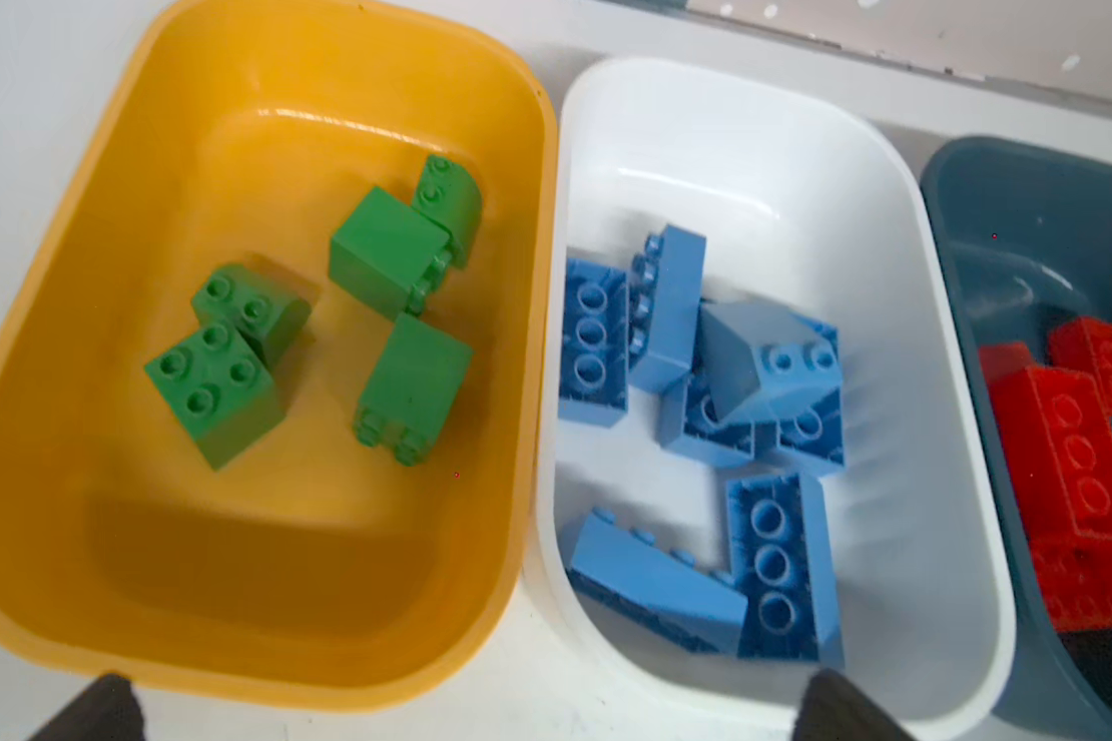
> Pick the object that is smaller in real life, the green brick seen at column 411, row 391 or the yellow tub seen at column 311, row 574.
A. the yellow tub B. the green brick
B
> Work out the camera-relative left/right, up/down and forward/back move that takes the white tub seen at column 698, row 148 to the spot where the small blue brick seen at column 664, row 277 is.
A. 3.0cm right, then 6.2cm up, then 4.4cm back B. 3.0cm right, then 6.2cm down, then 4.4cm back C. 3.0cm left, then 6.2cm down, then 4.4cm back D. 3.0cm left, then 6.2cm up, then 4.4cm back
C
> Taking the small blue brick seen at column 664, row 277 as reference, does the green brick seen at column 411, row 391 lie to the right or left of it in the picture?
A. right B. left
B
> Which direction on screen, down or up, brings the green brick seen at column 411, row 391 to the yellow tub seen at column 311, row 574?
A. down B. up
A
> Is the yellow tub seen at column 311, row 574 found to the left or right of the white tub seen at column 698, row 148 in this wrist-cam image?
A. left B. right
A
